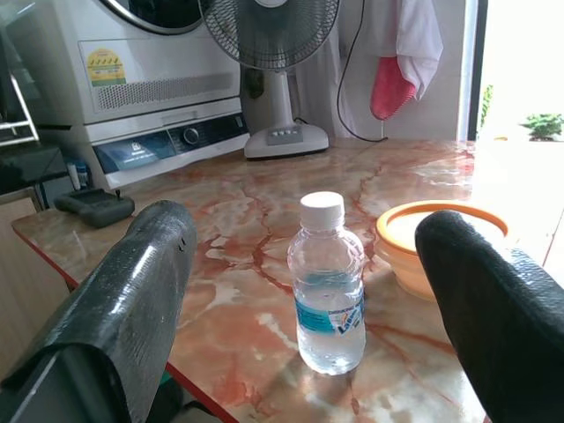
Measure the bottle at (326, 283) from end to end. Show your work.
Actual size ≈ 13.5 cm
Edges: (325, 192), (327, 373)
Size in pixels = sqrt((327 - 325)^2 + (373 - 192)^2) = 181 px
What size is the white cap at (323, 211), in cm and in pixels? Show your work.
Actual size ≈ 2.8 cm
Edges: (300, 211), (344, 211)
Size in pixels = 344 - 300 = 44 px
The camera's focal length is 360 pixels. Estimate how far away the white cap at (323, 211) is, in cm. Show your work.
Depth = focal length * actual size / size in pixels = 360 * 2.8 / 44 = 22.9 cm
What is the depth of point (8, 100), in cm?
90.1
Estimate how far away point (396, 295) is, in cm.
35.3
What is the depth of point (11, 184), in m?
0.900
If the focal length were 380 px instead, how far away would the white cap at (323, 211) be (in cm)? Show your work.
Depth = focal length * actual size / size in pixels = 380 * 2.8 / 44 = 24.2 cm
